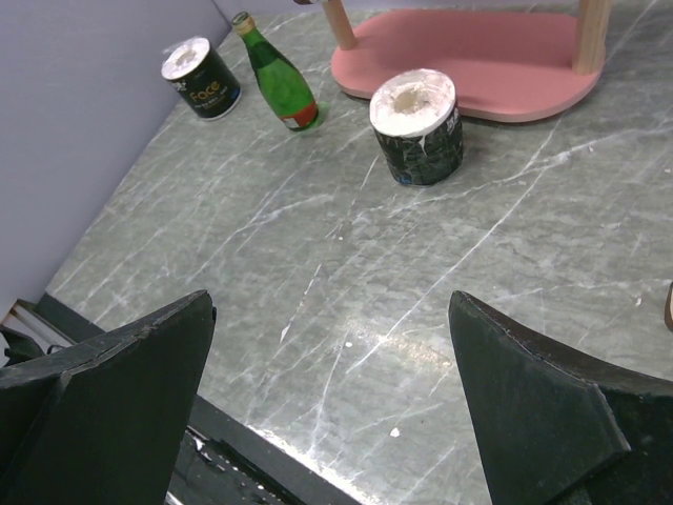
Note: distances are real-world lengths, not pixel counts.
Find the distance between the point at 502,146 and the point at 144,299.
Approximately 55.5 centimetres
Find the distance between the point at 18,84 and the point at 195,286.
Approximately 44.6 centimetres
Find the distance between the point at 274,118 and the point at 436,145.
Approximately 34.7 centimetres
